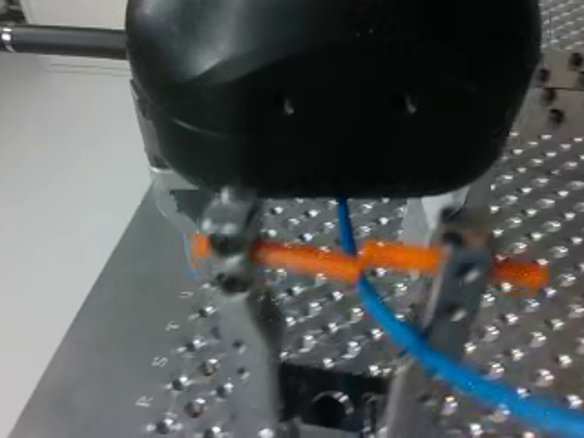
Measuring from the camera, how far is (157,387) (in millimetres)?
239

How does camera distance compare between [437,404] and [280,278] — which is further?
[280,278]

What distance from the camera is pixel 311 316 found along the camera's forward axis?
0.27 meters

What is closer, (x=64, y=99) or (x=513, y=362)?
(x=513, y=362)

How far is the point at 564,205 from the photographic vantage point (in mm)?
324

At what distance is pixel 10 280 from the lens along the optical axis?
1233mm

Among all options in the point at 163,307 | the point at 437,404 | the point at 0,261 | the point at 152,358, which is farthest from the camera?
the point at 0,261

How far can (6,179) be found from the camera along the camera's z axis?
1.49 meters

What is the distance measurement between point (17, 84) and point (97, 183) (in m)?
0.66

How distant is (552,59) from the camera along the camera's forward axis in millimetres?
456

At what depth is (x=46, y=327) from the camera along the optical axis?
3.740 feet

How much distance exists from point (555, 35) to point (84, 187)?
48.88 inches

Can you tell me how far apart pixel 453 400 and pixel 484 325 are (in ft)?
0.15

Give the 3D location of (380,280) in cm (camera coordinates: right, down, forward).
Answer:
(4.5, 3.1, 28.3)

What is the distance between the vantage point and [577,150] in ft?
1.19

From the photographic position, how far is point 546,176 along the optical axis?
0.34 metres

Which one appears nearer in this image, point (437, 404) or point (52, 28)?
point (437, 404)

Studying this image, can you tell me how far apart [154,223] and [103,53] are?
33.2 centimetres

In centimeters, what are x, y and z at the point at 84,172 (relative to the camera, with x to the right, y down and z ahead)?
(-56.6, -12.7, 150.1)

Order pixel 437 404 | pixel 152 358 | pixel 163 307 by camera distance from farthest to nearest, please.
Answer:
pixel 163 307 > pixel 152 358 > pixel 437 404

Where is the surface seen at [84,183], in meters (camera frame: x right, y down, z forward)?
(-0.553, -0.095, 1.467)

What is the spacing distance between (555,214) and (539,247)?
3.1 centimetres

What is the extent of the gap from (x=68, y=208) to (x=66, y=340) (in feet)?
4.04
